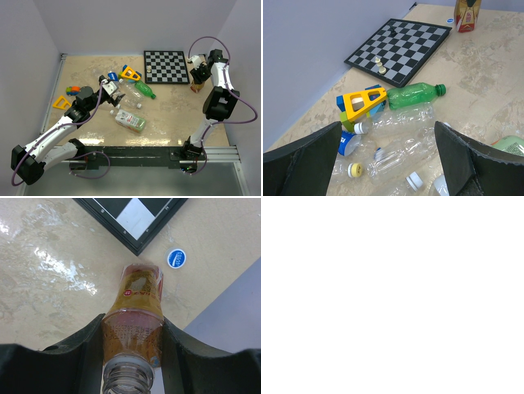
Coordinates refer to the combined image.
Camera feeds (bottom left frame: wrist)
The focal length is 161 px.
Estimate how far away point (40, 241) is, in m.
0.21
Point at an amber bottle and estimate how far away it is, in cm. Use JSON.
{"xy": [138, 320], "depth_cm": 11.6}
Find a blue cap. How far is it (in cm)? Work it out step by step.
Position in the image: (177, 258)
Edges: (176, 248), (176, 268)
Size in pixels = 268 - 248 = 20 px
Real size ≈ 2.8 cm
Depth = focal length × real size / size in pixels = 161 × 2.8 / 20 = 22.5 cm
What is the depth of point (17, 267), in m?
0.22
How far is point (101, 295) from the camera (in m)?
0.26
